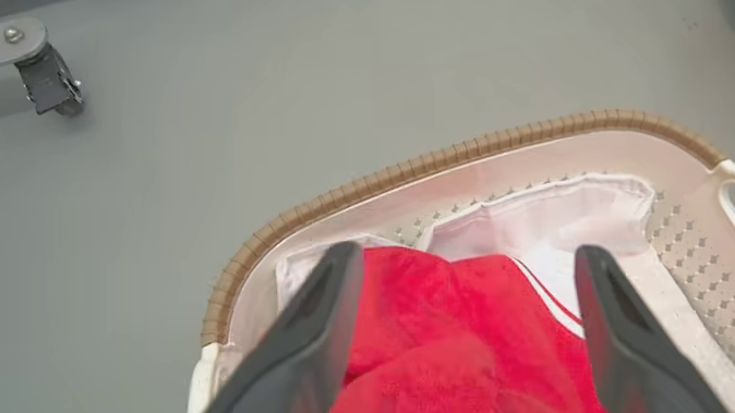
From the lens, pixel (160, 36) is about 0.573 metres away.
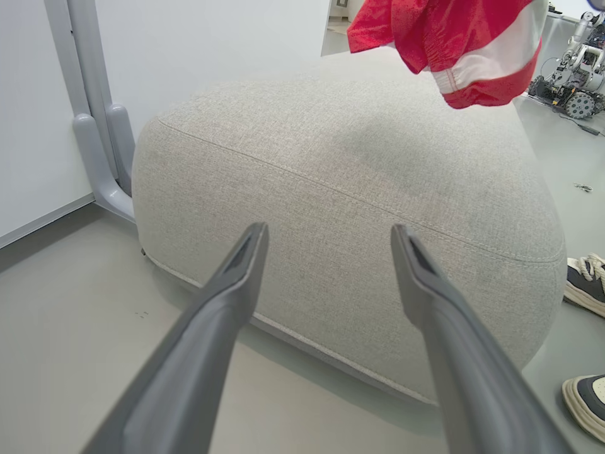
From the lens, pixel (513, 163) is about 0.372 metres away.
